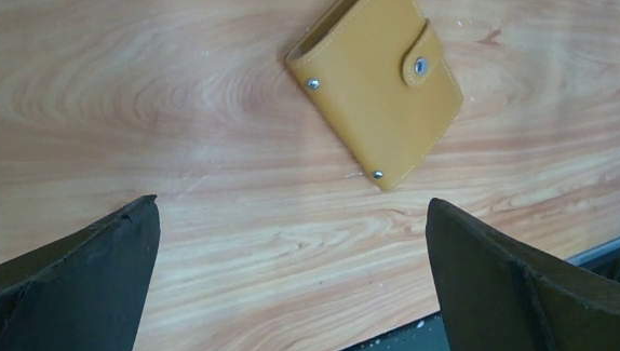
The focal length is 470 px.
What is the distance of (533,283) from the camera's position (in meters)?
0.086

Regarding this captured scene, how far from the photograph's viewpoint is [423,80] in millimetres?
265

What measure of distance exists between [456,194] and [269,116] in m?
0.170

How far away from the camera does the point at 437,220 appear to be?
13.9 cm

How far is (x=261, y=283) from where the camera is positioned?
25.9 cm

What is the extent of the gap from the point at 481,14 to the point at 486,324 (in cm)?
25.9

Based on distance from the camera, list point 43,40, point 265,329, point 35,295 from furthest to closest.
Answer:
point 265,329, point 43,40, point 35,295

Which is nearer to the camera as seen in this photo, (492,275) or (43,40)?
(492,275)

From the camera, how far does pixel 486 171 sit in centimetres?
35.5

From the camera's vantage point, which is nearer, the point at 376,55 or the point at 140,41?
the point at 140,41

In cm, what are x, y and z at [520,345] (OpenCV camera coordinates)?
(3.9, 3.2, 9.0)

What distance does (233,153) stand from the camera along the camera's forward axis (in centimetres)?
22.9

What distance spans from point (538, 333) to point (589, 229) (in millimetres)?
469

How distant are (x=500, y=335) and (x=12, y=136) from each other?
0.577 feet

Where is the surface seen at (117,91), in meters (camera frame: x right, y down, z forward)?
(-0.080, -0.035, 0.190)

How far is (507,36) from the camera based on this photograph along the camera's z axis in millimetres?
331

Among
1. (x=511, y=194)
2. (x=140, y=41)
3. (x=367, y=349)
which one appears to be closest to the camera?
(x=140, y=41)

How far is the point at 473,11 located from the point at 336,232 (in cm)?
17.1

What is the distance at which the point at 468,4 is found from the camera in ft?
0.982

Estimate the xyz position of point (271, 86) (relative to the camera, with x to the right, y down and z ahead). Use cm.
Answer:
(-1.9, -4.4, 23.2)

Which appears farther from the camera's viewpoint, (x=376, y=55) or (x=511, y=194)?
(x=511, y=194)

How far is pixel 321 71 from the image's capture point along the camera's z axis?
9.03 inches

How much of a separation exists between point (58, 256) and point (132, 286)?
0.111 feet
